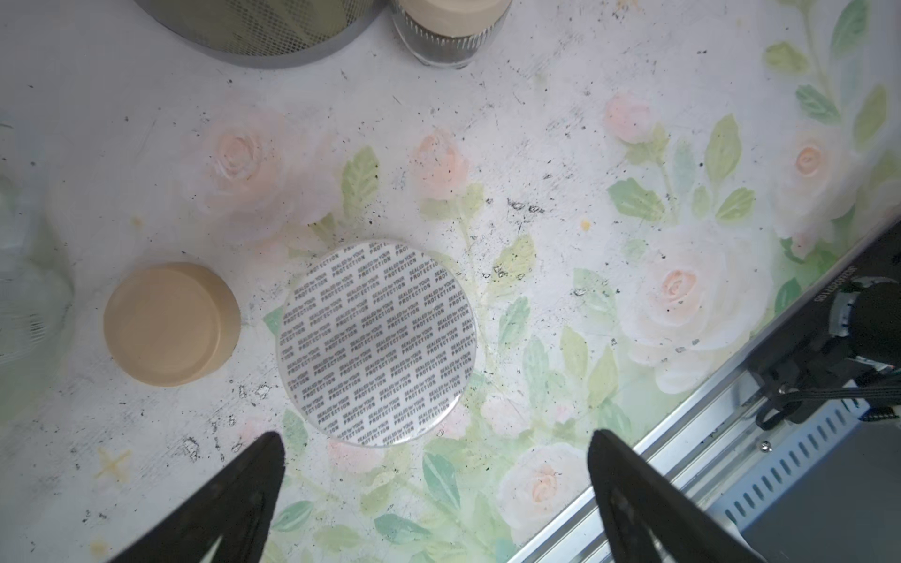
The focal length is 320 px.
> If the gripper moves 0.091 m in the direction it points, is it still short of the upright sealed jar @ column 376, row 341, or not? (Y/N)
N
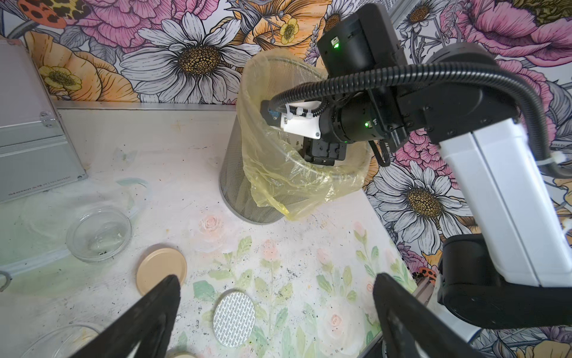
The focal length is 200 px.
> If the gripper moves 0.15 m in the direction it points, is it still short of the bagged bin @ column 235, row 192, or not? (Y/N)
Y
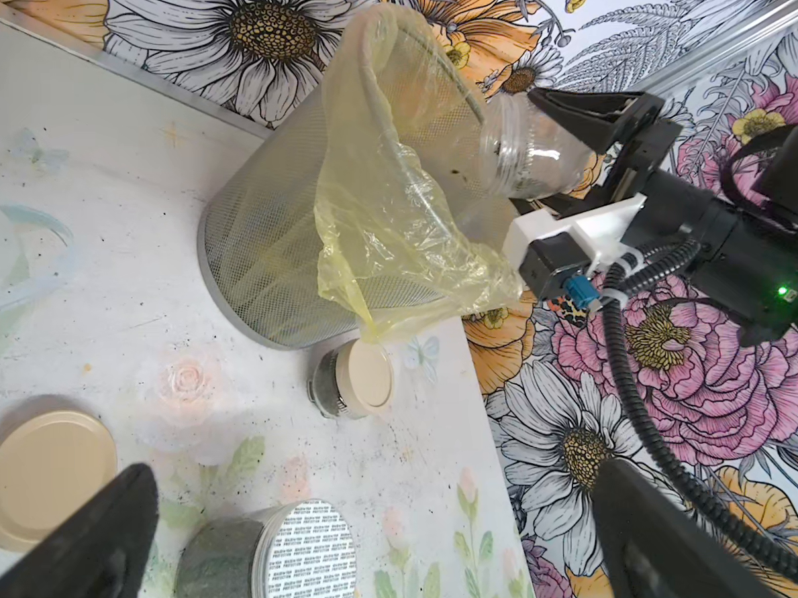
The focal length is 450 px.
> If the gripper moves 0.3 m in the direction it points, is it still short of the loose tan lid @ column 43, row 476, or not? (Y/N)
N
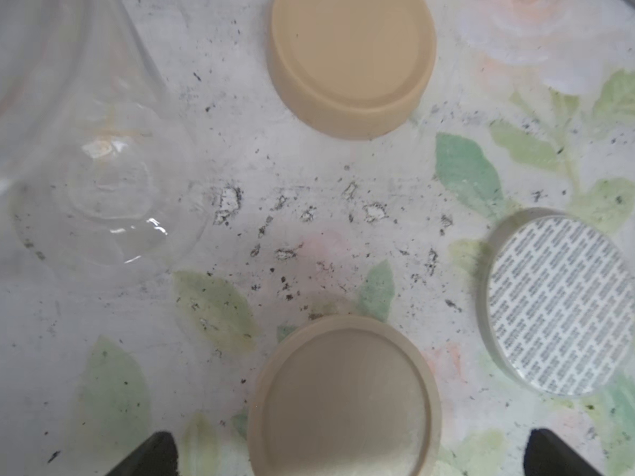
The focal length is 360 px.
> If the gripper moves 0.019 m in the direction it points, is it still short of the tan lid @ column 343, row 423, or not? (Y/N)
Y
